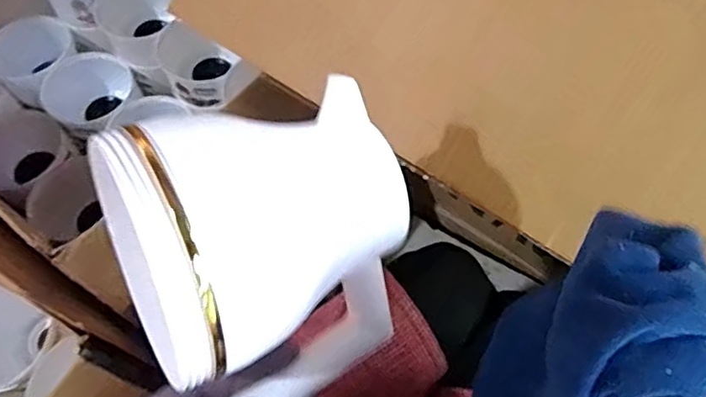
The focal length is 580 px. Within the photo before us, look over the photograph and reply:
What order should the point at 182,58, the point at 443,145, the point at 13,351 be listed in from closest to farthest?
1. the point at 443,145
2. the point at 13,351
3. the point at 182,58

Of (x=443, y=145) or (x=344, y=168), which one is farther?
(x=443, y=145)

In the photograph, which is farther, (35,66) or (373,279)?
(35,66)

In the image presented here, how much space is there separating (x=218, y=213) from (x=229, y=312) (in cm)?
5.0

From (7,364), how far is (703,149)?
0.90 meters

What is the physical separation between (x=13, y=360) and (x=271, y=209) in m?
0.73

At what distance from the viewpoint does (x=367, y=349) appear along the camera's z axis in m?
0.38

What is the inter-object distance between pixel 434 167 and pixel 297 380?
0.20 m

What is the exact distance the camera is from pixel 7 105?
0.99 m

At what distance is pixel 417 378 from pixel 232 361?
0.20 meters

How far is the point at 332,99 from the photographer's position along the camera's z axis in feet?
1.13

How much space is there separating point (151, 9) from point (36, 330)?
530 millimetres

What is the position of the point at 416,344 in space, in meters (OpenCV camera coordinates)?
(0.050, 0.113, 0.452)

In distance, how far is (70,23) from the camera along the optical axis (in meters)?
0.99

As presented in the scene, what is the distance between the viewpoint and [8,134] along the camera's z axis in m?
0.99

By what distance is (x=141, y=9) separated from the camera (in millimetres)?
997

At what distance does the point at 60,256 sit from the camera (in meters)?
0.59

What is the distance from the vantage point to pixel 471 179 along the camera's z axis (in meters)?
0.45

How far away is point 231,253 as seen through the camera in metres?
0.30

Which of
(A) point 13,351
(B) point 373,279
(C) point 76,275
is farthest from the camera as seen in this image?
(A) point 13,351

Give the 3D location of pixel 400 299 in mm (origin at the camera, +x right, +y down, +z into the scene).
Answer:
(39, 80, 461)

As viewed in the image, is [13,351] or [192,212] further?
[13,351]

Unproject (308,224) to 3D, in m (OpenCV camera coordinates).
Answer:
(-0.023, 0.014, 0.321)
